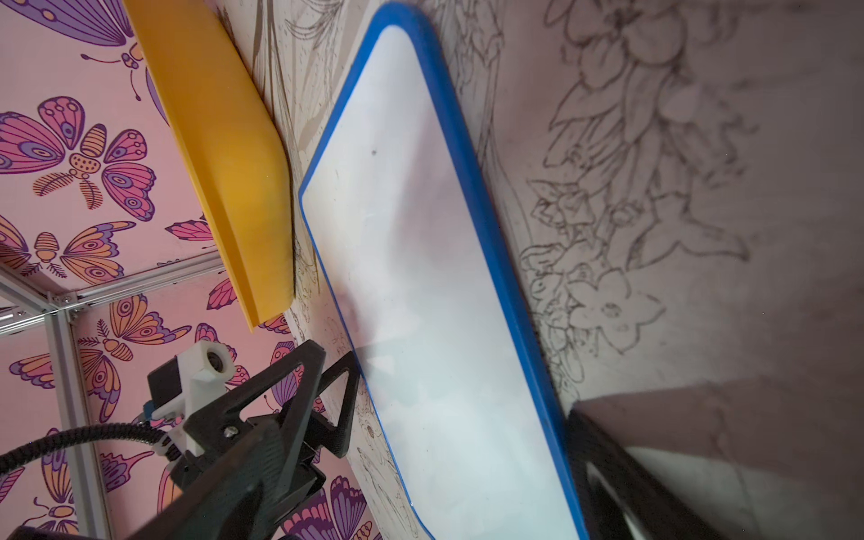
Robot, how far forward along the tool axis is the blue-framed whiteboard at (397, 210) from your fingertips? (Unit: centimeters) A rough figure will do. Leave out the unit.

7

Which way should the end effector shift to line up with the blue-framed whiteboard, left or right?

left

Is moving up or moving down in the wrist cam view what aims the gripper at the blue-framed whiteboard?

up

